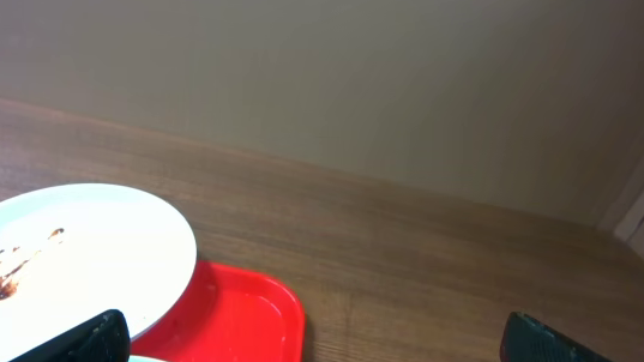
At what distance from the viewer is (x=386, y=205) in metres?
0.569

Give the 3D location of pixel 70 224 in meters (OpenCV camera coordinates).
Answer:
(-0.225, 0.039, 0.341)

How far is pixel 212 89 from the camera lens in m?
0.588

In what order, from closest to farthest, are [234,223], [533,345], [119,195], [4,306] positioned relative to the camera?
[533,345] → [4,306] → [119,195] → [234,223]

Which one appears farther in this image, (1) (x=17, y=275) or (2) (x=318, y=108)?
(2) (x=318, y=108)

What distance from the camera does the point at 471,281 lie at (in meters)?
0.448

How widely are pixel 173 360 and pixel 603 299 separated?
0.498 m

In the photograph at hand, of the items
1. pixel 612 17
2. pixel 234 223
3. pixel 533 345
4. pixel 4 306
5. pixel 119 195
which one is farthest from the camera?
pixel 612 17

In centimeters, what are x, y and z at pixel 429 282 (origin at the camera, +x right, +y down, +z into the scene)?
(11.9, 11.2, 43.0)

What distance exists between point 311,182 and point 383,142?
0.136 metres

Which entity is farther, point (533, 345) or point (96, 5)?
point (96, 5)

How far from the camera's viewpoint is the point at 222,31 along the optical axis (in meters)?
0.553

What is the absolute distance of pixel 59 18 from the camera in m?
0.547

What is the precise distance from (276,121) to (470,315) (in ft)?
1.264

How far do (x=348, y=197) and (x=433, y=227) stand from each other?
0.126m

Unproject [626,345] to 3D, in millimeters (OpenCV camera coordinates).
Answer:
(320, 173, 407)

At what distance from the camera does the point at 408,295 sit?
40.0 cm

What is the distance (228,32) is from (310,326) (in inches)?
16.55

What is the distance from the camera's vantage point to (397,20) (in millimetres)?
544

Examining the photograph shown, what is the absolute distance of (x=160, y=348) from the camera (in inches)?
10.94

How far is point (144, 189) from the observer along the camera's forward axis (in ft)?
1.513

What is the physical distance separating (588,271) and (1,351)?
25.07 inches

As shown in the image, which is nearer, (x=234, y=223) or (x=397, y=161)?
(x=234, y=223)
